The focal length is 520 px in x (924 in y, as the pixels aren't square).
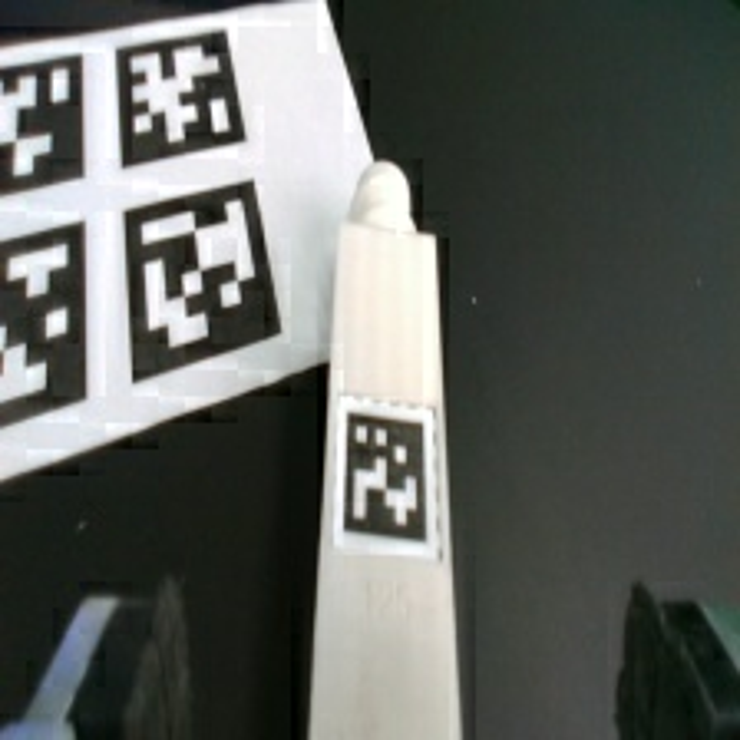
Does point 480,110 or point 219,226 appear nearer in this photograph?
point 219,226

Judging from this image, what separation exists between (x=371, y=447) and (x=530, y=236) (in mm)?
111

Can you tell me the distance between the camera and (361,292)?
150 millimetres

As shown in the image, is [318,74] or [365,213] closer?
[365,213]

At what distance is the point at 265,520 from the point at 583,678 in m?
0.092

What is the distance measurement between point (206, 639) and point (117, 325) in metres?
0.073

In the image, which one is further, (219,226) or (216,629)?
(219,226)

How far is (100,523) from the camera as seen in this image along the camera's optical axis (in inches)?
5.78

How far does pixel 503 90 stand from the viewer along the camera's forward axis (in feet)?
0.817

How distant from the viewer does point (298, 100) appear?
230mm

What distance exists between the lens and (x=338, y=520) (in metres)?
0.122

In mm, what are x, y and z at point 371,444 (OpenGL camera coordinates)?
(-1, -11, -131)

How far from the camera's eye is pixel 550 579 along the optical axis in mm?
155

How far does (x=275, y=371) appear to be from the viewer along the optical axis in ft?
0.567

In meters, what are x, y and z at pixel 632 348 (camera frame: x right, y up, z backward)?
(0.095, 0.003, -0.194)

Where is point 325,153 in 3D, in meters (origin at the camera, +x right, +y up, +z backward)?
(-0.021, 0.049, -0.218)

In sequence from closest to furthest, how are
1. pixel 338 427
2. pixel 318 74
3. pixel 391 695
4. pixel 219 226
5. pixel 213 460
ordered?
pixel 391 695, pixel 338 427, pixel 213 460, pixel 219 226, pixel 318 74

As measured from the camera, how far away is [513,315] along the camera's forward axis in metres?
0.194

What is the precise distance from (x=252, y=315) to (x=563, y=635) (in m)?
0.114

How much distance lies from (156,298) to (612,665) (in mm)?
157

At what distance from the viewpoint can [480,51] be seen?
260mm

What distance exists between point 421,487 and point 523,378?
0.071 meters

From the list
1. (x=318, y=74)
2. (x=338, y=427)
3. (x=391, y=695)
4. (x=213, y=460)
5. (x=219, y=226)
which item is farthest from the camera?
(x=318, y=74)
